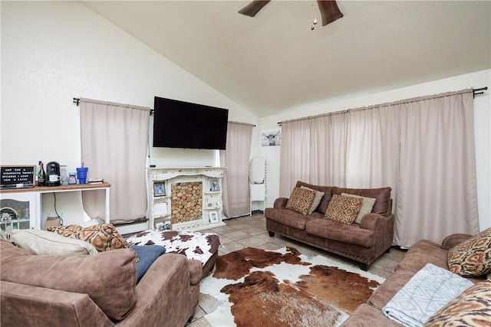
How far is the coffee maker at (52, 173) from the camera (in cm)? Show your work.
Edge pixels: (52, 161), (53, 186)
Physical span ~ 31.6 cm
Span in pixels = sqrt((53 - 52)**2 + (186 - 161)**2) = 25 px
Focal length ~ 220 px
Distance from the camera = focal length * physical span / span in pixels = 220 * 31.6 / 25 = 278.1 cm
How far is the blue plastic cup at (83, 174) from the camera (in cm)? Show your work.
Edge pixels: (82, 166), (82, 184)
Physical span ~ 23.8 cm
Span in pixels = 184 - 166 = 18 px
Distance from the camera = focal length * physical span / span in pixels = 220 * 23.8 / 18 = 290.9 cm
